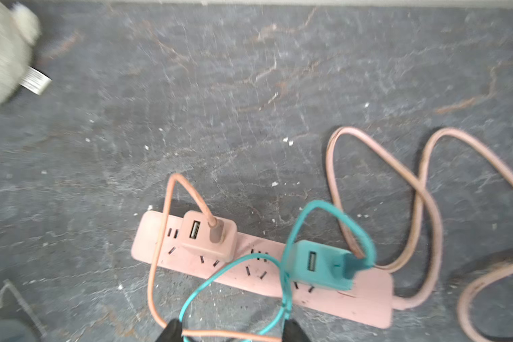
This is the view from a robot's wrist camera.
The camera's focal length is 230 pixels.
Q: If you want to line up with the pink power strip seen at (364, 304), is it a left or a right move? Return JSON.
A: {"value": "right"}
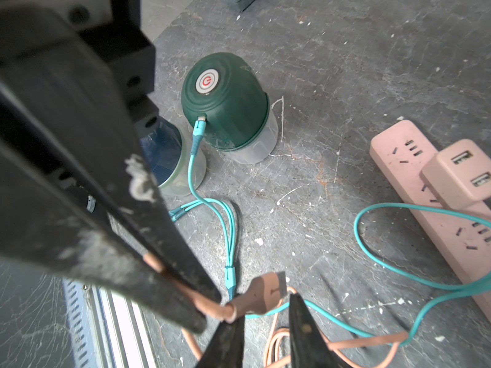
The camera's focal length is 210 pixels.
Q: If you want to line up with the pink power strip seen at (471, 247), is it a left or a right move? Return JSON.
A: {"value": "right"}
